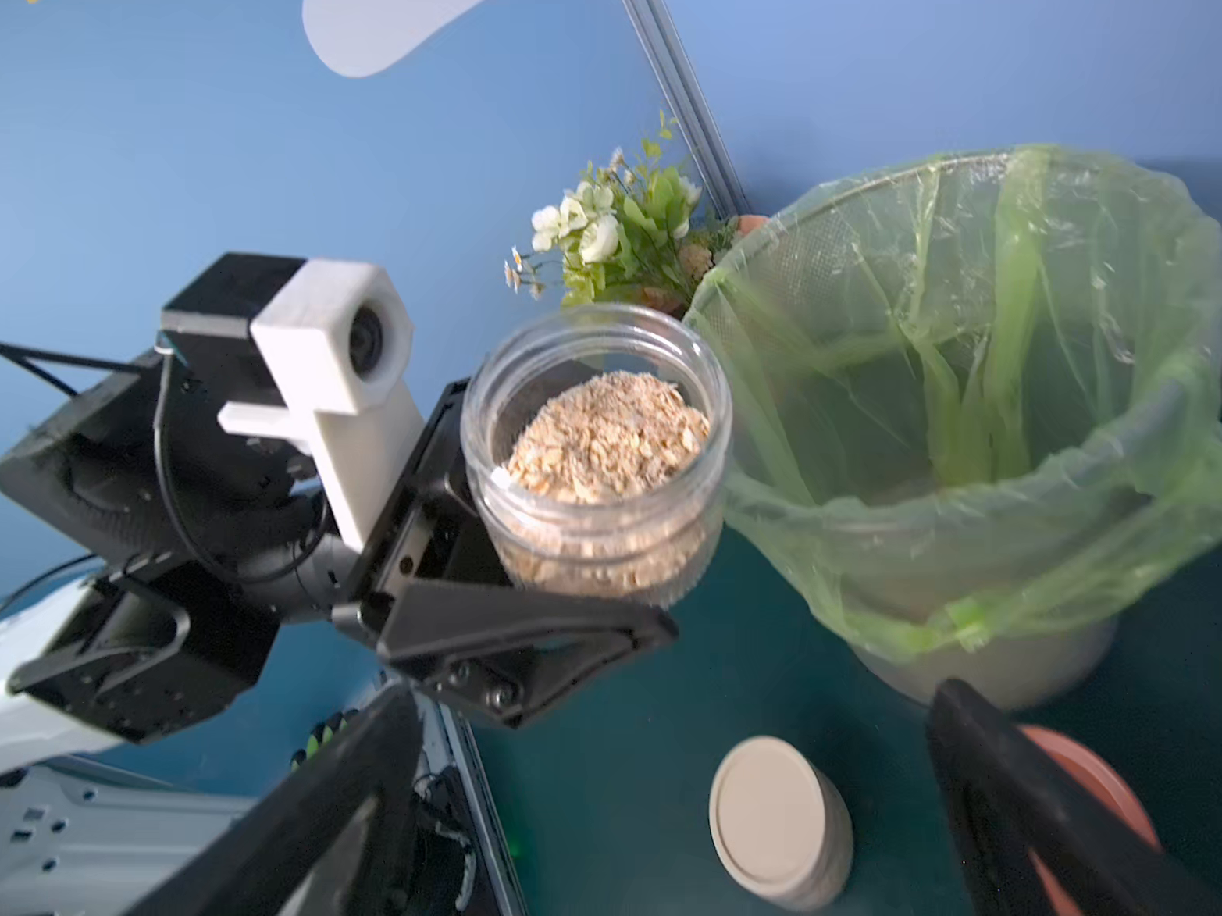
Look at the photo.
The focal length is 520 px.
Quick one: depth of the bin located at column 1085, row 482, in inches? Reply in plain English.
From the lens, the bin located at column 1085, row 482 is about 7.1 inches away.
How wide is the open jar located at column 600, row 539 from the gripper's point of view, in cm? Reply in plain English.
The width of the open jar located at column 600, row 539 is 7.5 centimeters.
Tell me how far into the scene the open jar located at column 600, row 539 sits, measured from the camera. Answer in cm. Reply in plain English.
Along the camera's viewing axis, the open jar located at column 600, row 539 is 14.0 centimeters out.
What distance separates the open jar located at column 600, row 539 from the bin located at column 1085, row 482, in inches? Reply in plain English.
The distance from the open jar located at column 600, row 539 to the bin located at column 1085, row 482 is 6.6 inches.
